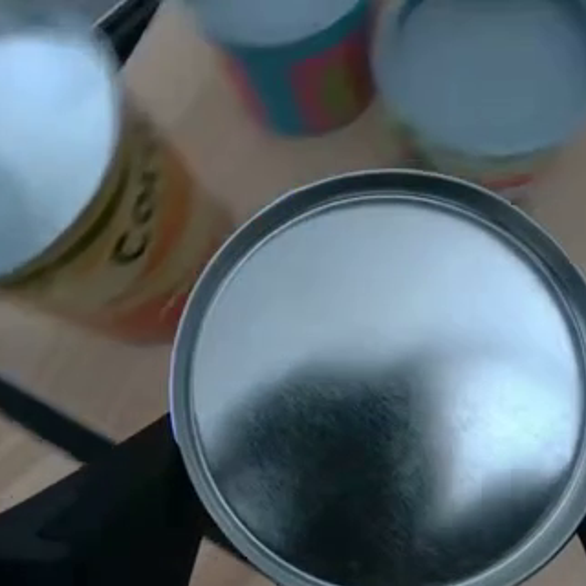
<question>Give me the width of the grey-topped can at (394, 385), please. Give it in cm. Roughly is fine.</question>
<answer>7</answer>
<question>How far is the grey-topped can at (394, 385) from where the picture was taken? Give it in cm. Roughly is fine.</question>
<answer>9</answer>
